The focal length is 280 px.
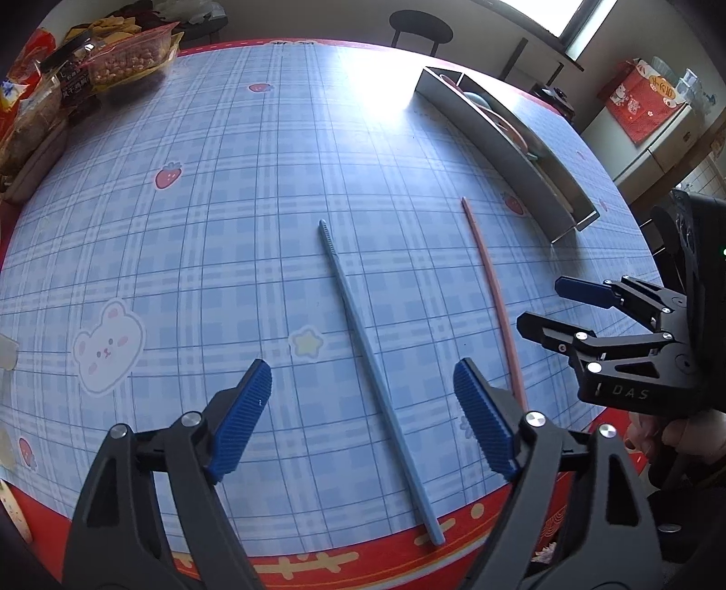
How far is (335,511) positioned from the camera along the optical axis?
0.120 meters

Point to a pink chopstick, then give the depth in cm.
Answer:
[492, 291], 20.0 cm

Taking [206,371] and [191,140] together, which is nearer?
[206,371]

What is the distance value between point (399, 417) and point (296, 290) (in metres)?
0.097

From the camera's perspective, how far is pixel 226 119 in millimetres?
212

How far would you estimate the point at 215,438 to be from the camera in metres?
0.057

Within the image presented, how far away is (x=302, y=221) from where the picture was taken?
18.5 cm

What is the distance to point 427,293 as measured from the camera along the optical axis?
0.609 ft

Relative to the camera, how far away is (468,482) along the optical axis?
5.53 inches

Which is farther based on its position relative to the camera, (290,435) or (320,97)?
(320,97)

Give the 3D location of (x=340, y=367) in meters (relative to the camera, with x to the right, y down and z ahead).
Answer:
(-0.012, 0.043, 0.154)

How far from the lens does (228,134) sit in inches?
8.07

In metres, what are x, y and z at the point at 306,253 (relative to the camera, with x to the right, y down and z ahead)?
(-0.036, -0.024, 0.177)

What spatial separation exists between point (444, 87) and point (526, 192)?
16.3 cm

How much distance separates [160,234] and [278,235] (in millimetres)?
89

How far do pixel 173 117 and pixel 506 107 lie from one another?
411 mm

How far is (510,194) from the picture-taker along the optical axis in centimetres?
26.0

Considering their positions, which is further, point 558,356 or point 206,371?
point 558,356

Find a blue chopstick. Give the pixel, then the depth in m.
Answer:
[363, 345], 0.159 m
